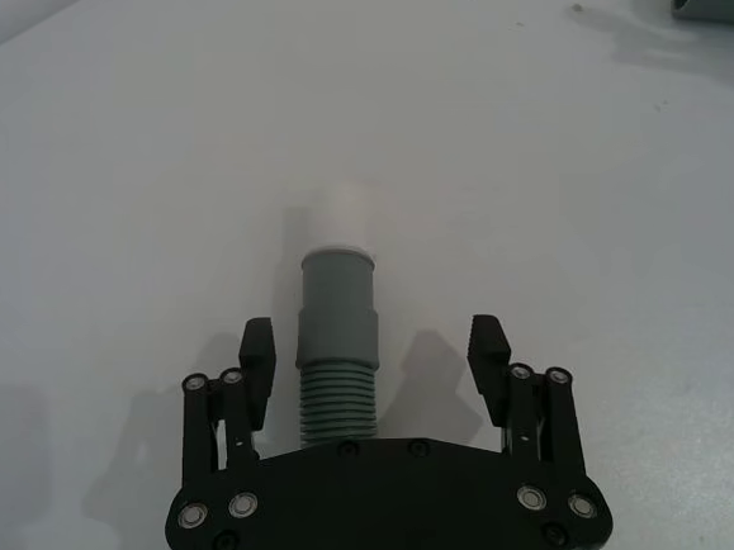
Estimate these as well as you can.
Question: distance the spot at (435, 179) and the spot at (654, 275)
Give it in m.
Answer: approx. 0.093 metres

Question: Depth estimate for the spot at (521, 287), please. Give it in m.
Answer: approx. 0.192 metres

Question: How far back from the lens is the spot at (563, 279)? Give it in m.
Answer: approx. 0.193 metres

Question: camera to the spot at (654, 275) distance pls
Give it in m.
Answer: approx. 0.193 metres

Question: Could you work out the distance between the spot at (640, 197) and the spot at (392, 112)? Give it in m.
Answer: approx. 0.112 metres

